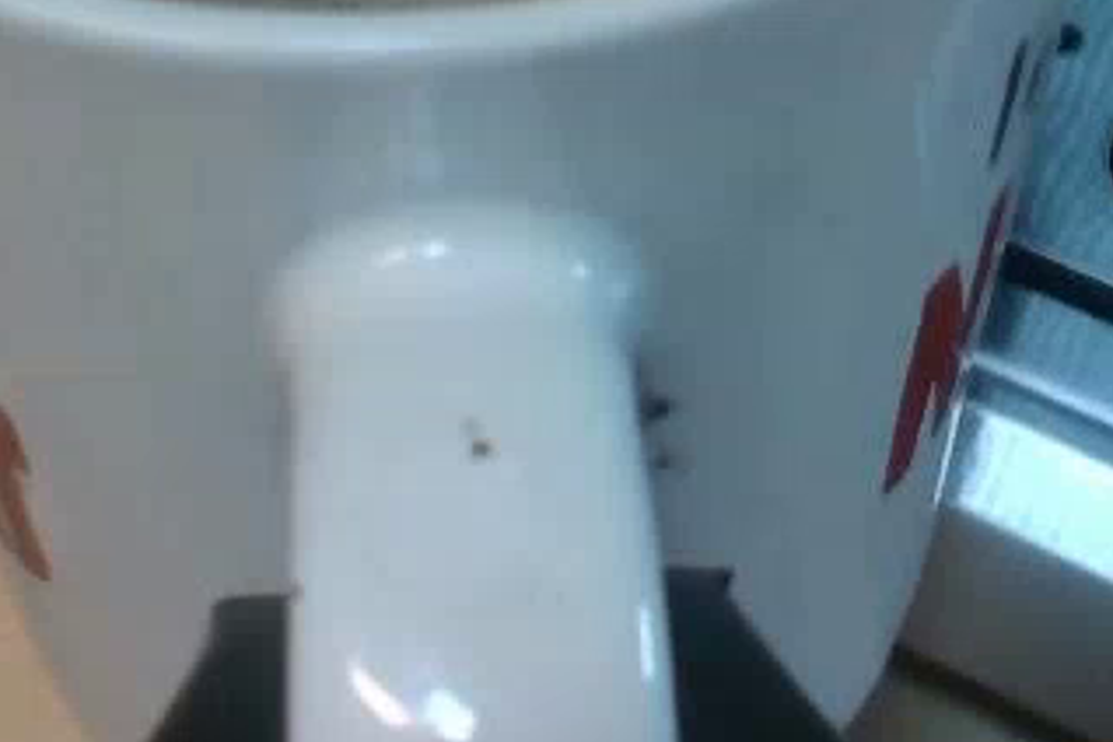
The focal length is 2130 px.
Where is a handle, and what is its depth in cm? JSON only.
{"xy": [481, 666], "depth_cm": 8.6}
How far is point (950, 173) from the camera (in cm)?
11.9
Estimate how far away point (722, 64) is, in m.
0.099
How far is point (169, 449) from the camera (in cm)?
12.2
